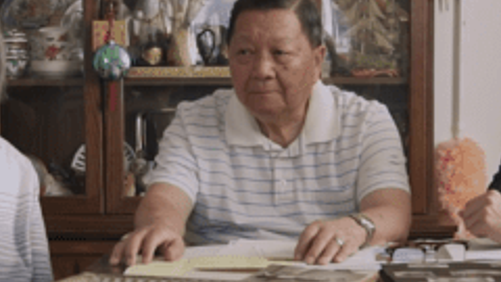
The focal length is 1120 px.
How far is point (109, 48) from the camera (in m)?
3.17
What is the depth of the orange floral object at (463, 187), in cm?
326.8
